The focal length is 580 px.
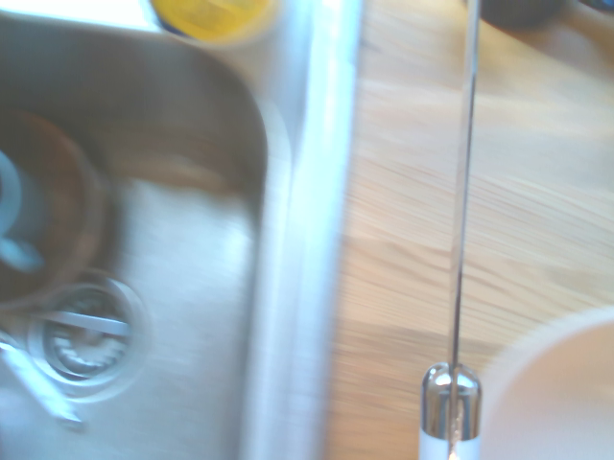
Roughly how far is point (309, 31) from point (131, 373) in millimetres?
225

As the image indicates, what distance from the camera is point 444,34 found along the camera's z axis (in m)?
0.358

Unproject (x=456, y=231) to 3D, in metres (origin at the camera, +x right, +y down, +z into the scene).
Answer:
(0.086, 0.004, 0.339)

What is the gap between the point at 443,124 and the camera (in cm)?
34.9

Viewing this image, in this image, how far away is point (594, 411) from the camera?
31.3cm

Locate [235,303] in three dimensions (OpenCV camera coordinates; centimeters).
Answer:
(-4.2, 4.5, 33.6)

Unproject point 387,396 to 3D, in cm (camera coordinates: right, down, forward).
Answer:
(4.4, 9.6, 32.6)

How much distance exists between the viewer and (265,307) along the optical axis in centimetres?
32.9

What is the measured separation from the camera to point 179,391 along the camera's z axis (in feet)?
1.079

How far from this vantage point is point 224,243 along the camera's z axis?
0.341 meters

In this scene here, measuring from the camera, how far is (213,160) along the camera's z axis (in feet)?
1.149

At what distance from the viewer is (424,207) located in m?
0.342

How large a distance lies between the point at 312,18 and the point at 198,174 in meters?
0.116

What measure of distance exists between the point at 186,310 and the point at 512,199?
20.0cm

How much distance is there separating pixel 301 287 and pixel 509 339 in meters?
0.121

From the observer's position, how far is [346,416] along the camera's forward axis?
32.4 cm

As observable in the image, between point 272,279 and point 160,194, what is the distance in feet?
0.281
